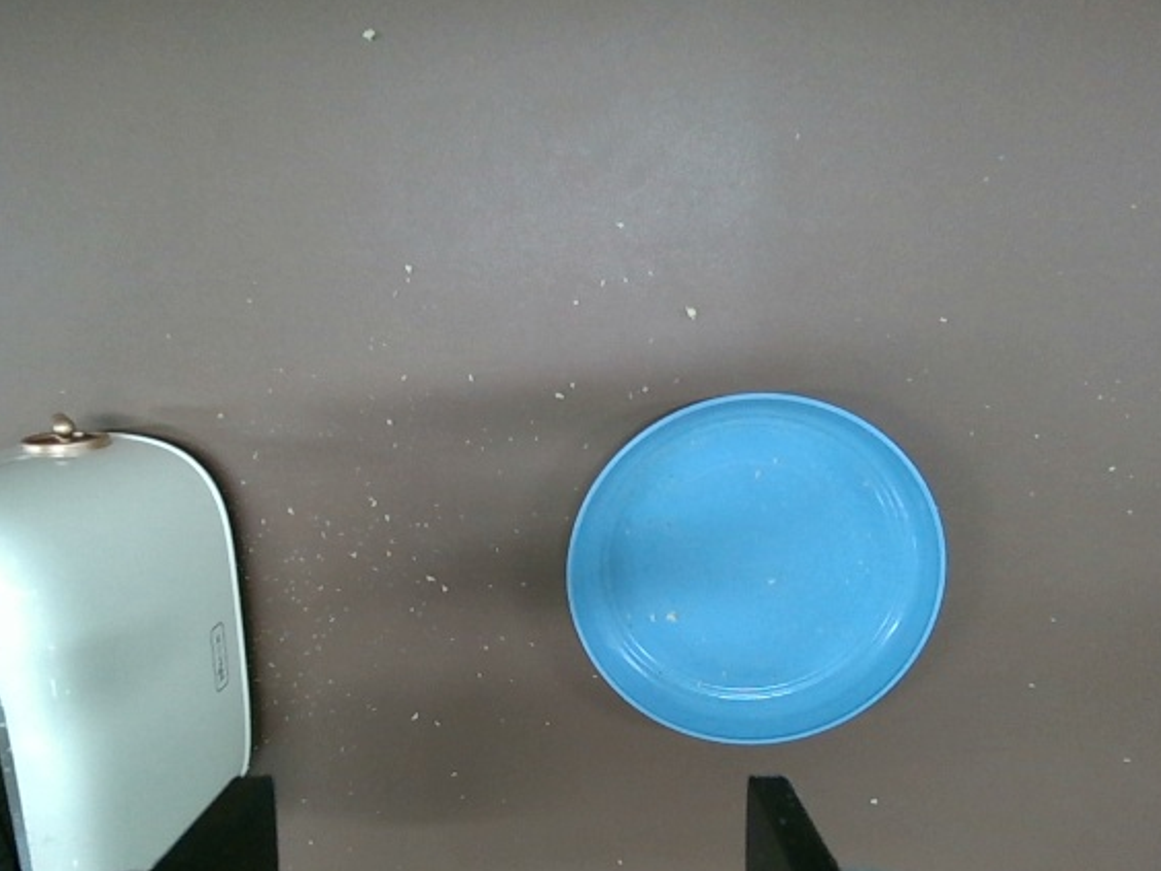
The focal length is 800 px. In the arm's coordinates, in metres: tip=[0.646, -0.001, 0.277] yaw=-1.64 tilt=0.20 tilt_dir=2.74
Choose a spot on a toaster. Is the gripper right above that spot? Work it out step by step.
Toaster: pixel (77, 647)
Going straight down, the gripper lands at: (579, 462)
Offset right in the image: about -0.197 m
Offset up in the image: about -0.039 m
Image right, in the arm's axes = (cos(yaw), sin(yaw)) = (cos(-1.64), sin(-1.64)) = (-0.069, -0.998)
Image up, in the arm's axes = (-sin(yaw), cos(yaw)) = (0.998, -0.069)
Move = offset right * image right + offset up * image up = -0.197 * (-0.069, -0.998) + (-0.039) * (0.998, -0.069) = (-0.025, 0.199) m
Goal = tip + move = (0.646, -0.001) + (-0.025, 0.199) = (0.621, 0.198) m
Length of the move = sqrt((-0.025)^2 + 0.199^2) = 0.201 m
Lined up (within 0.02 m)? 0.201 >= 0.02, so no
